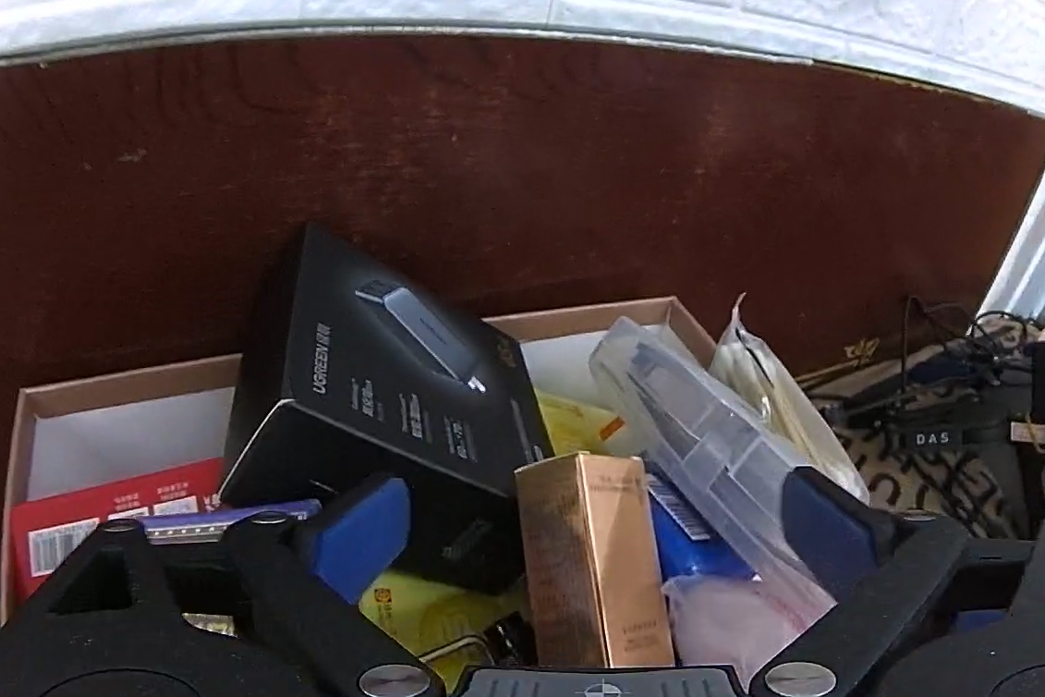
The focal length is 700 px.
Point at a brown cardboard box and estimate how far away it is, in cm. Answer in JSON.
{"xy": [597, 603], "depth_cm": 16.7}
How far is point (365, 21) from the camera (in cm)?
21.0
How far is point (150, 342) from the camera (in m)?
0.223
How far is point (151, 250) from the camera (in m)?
0.205
